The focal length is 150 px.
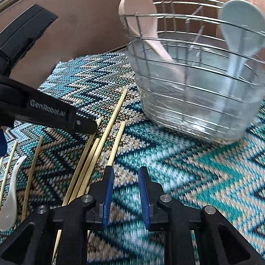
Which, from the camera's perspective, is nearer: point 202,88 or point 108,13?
point 202,88

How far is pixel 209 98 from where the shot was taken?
0.111 m

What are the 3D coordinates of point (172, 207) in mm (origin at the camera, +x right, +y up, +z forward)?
(23, -41, 71)

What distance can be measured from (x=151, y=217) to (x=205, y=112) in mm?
103

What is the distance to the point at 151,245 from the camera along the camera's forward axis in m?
0.106

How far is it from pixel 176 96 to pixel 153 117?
5.2cm

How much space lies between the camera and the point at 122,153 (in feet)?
0.558

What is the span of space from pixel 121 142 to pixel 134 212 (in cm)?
8.5

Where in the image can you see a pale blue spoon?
(241, 23)

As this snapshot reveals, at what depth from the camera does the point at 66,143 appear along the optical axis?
19.3cm

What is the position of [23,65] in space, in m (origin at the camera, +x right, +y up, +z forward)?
(-0.318, 0.198, 0.309)

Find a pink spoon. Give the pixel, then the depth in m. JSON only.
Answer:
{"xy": [139, 16], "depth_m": 0.086}

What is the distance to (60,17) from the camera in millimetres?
279

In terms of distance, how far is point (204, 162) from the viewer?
0.473 ft

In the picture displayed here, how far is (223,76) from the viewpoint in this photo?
0.293ft

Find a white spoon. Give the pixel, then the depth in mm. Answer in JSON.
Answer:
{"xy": [10, 199], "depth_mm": 143}

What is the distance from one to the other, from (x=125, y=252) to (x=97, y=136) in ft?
0.471

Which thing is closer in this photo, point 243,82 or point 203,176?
point 243,82

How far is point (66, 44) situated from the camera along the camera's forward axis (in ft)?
1.154

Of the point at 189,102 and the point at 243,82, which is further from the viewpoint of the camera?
the point at 189,102
